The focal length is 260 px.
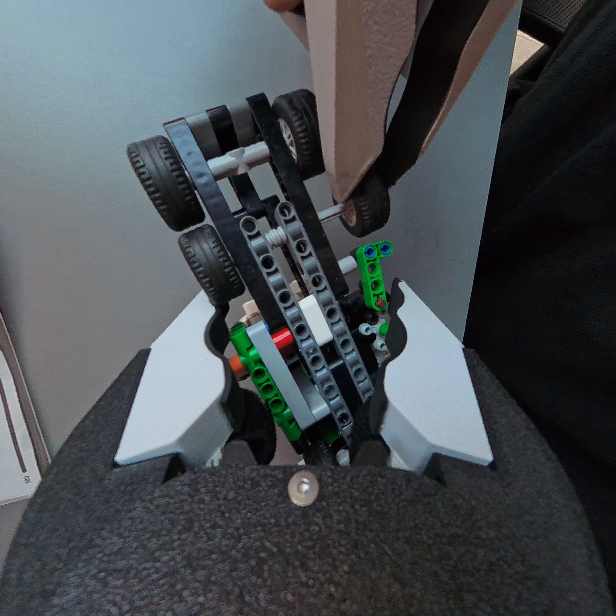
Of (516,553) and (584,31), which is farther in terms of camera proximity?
(584,31)

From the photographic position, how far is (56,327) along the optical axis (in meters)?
0.159

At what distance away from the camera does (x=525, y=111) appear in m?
0.218

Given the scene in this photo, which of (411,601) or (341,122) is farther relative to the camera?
(341,122)

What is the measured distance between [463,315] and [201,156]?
0.246 metres

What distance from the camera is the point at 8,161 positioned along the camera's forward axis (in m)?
0.141

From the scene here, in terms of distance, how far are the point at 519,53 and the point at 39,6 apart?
0.894m

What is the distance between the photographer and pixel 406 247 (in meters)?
0.215

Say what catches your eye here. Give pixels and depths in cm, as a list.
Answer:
- lego truck chassis (286, 296): 10.7 cm

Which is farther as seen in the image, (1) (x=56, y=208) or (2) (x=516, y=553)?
(1) (x=56, y=208)

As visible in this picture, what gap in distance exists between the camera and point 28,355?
15.8 centimetres

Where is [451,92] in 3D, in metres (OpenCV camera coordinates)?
(0.045, -0.067, 0.080)

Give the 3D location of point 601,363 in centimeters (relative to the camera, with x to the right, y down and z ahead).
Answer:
(18.9, 3.6, 16.7)

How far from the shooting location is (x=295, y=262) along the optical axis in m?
0.111

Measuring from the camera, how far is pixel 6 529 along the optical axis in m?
0.170

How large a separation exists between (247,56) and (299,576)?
237 millimetres

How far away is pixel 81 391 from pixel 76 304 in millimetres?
58

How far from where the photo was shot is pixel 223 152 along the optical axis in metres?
0.099
